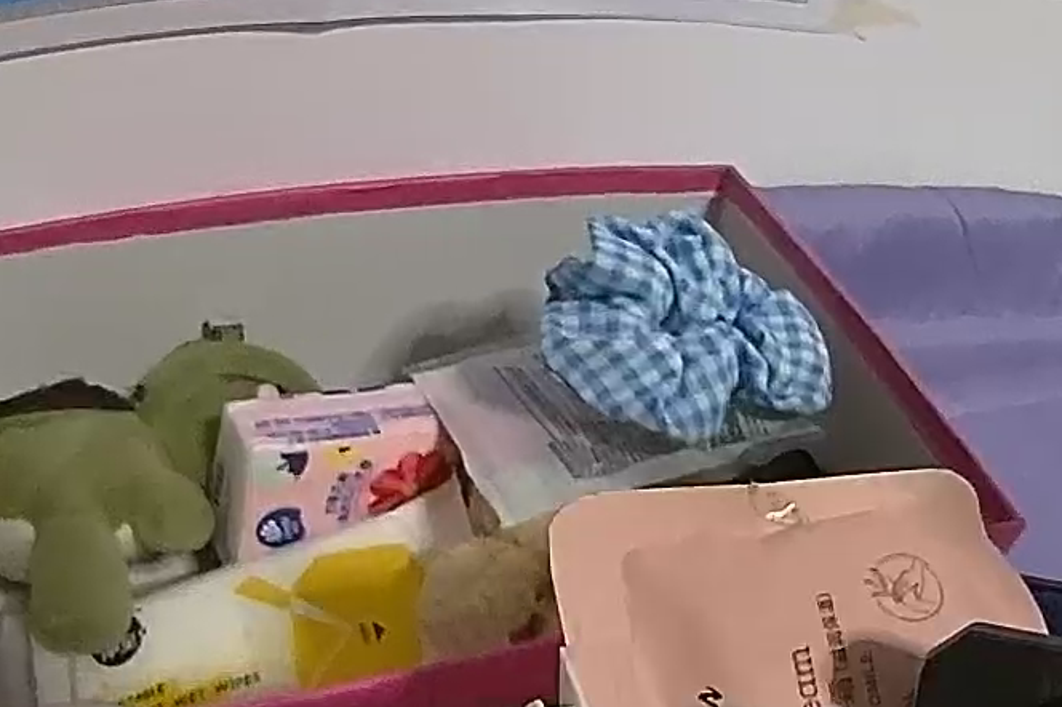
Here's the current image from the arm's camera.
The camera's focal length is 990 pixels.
<question>I'd like the real length of the tissue pack near x=336, y=477, please.</question>
<answer>6.1cm</answer>
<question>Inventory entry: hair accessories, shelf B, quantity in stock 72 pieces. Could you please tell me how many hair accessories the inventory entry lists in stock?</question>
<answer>The entry lists 72 pieces in stock.</answer>
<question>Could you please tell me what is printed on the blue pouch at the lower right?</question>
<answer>The pouch at the lower right is actually a peachy pink rather than blue, and it has a round emblem and some lettering printed on it.</answer>
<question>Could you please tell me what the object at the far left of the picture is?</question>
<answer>It is a green plush toy.</answer>
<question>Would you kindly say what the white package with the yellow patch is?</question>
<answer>It is a pack of wet wipes.</answer>
<question>When you look at this picture and think about how far things are from the camera, which would you say is nearer, the pouch near x=760, y=693 or the blue gingham scrunchie near x=688, y=325?</question>
<answer>the pouch</answer>
